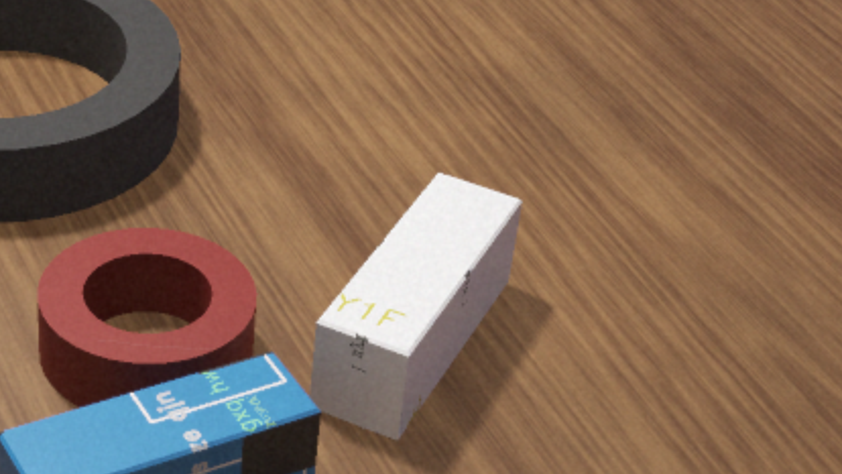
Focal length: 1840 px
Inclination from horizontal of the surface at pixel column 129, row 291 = 90 degrees
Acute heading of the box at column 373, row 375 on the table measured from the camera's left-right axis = 66 degrees
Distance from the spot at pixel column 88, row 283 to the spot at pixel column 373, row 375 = 7.7 cm
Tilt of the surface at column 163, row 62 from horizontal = 0 degrees
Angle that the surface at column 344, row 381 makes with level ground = 90 degrees
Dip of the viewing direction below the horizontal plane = 36 degrees
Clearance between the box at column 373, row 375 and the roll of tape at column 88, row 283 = 1.8 cm
